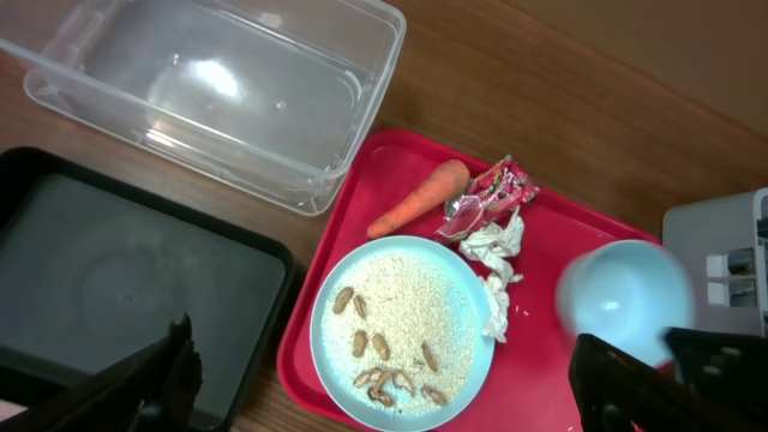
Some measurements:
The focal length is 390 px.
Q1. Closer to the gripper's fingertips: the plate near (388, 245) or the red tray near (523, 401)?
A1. the plate

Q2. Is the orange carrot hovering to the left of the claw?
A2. no

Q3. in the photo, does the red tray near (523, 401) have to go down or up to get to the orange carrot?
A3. up

